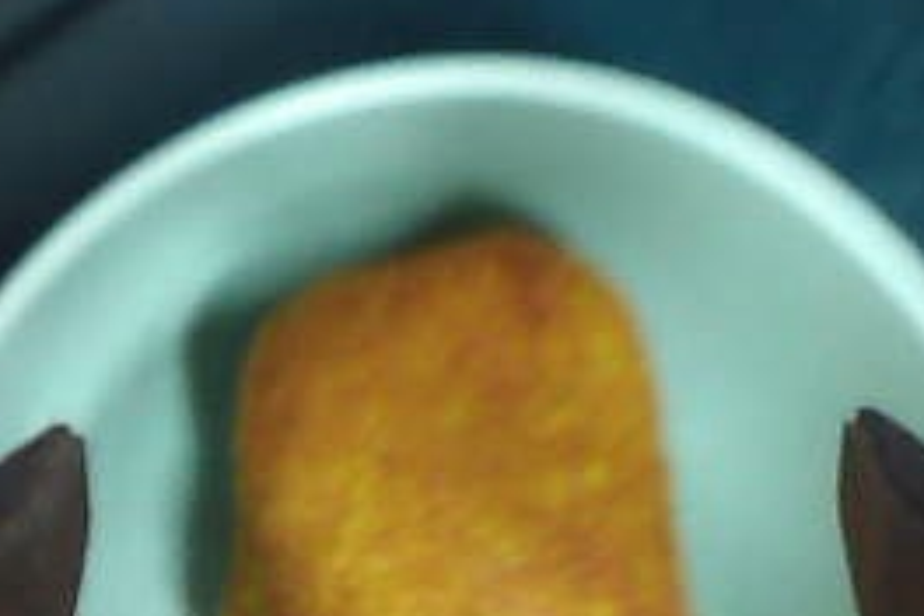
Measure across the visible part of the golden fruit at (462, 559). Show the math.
Actual size ≈ 5.1 cm
Opposite edges: (225, 593), (672, 529)
Size in pixels = √((672 - 225)² + (593 - 529)²) = 452 px
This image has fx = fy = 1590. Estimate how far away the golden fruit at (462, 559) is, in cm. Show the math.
Depth = focal length · actual size / size in pixels = 1590 · 5.1 / 452 = 17.9 cm
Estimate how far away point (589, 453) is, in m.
0.18
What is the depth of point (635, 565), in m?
0.17
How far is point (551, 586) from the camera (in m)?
0.17
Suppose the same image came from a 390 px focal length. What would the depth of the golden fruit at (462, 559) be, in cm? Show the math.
Depth = focal length · actual size / size in pixels = 390 · 5.1 / 452 = 4.4 cm
